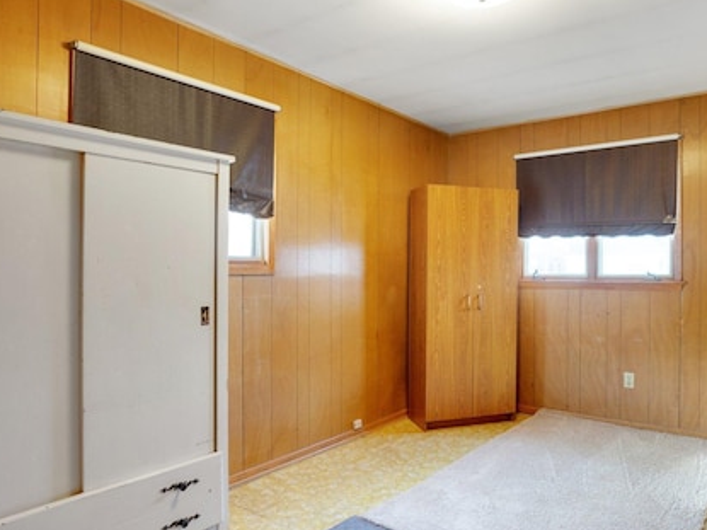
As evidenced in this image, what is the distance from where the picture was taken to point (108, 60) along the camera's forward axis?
2.38 m

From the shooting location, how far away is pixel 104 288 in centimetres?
177

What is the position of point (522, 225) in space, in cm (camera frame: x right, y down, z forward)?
(140, -32, 405)

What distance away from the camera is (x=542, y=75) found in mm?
3073

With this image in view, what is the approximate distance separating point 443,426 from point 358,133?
2.24 metres

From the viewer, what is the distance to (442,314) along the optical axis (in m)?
3.71

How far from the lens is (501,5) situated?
2.29 m

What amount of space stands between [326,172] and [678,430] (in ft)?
9.91

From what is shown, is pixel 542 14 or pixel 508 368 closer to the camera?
pixel 542 14

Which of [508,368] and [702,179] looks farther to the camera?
[508,368]

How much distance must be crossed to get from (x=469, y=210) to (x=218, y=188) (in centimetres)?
223

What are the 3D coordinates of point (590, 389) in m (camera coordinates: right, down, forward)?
(1.83, 0.96, 3.69)

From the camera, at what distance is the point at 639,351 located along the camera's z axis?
3452 mm

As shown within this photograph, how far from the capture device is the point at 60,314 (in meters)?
1.70

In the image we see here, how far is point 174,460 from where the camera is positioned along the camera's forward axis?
1.91 m

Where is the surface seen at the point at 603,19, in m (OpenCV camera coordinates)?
(1.21, -1.18, 2.34)

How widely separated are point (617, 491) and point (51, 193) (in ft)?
9.29

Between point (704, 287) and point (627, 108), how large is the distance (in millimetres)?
1400

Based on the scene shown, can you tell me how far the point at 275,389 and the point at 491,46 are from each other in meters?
2.31

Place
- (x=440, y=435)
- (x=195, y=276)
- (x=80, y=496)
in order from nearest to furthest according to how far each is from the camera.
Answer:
(x=80, y=496) → (x=195, y=276) → (x=440, y=435)

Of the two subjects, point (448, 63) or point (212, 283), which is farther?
point (448, 63)

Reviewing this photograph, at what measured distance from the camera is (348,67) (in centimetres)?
312

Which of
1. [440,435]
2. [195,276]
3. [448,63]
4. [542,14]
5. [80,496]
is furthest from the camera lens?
[440,435]
